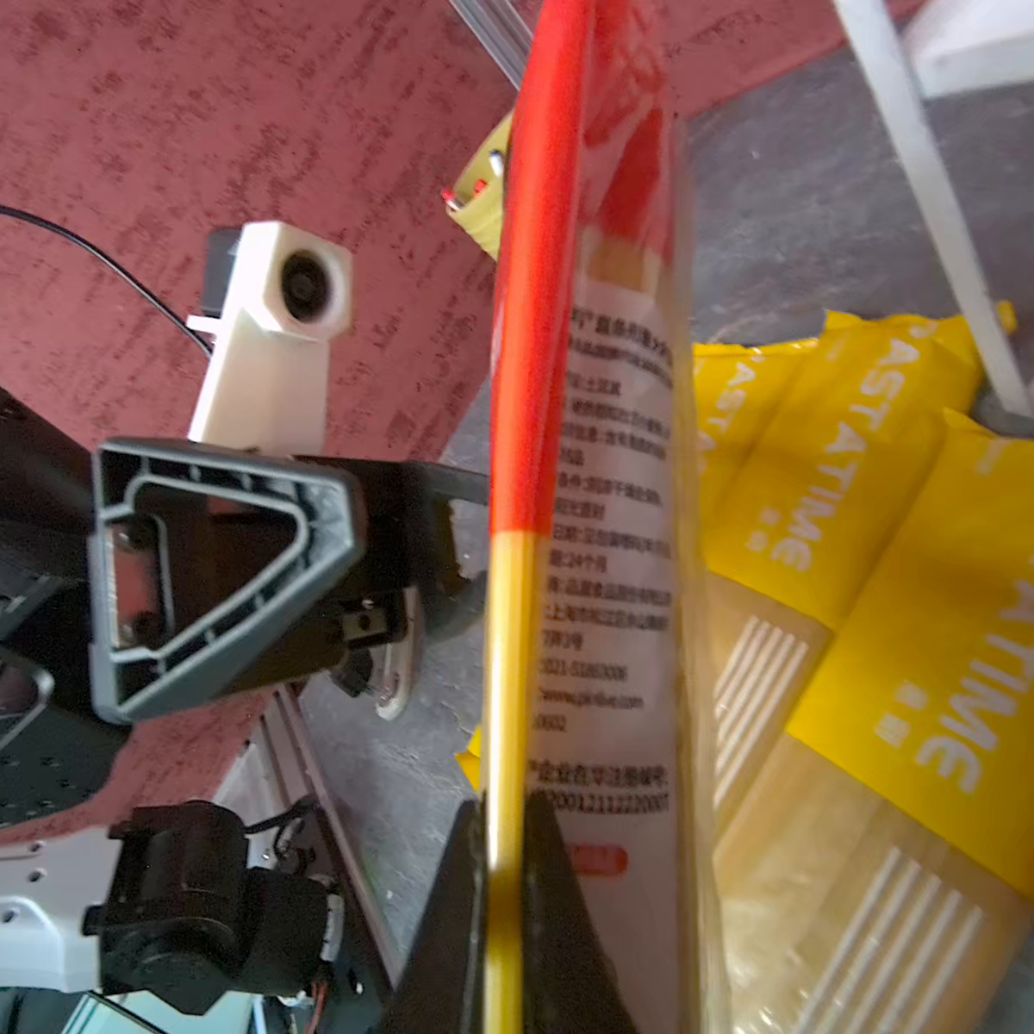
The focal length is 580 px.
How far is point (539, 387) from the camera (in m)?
0.09
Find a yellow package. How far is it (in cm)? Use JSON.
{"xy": [828, 479], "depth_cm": 26.7}
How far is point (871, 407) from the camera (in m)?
0.27
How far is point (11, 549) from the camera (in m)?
0.20
